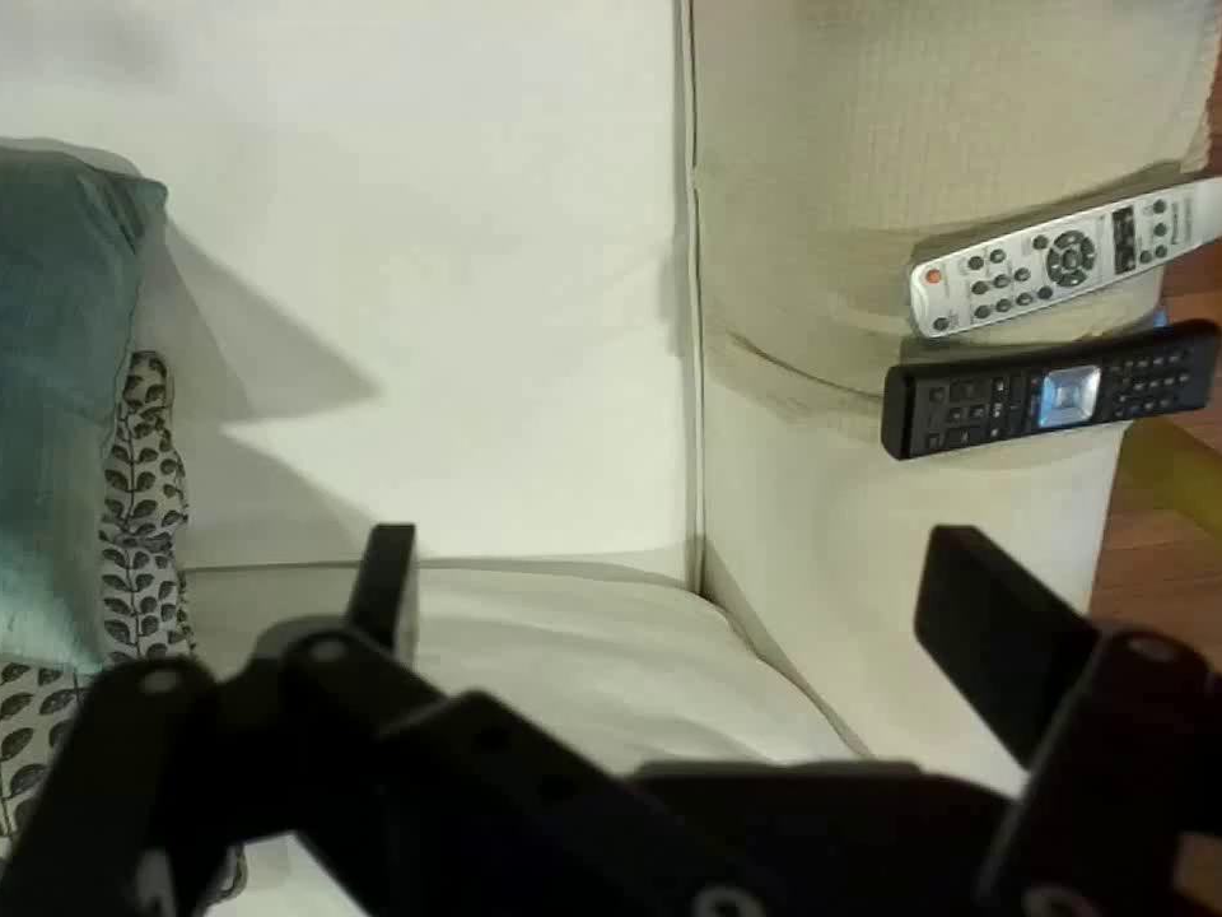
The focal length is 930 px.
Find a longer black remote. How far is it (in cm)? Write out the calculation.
Pixel: (987, 399)
Edges: (883, 414), (1213, 364)
Apparent size = √((1213 - 883)² + (414 - 364)²) = 334 px
Physical size ≈ 19.0 cm
Depth = focal length × physical size / apparent size = 930 × 19.0 / 334 = 52.9 cm
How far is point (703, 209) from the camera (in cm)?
67.9
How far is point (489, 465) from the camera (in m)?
0.784
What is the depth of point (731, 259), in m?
0.655
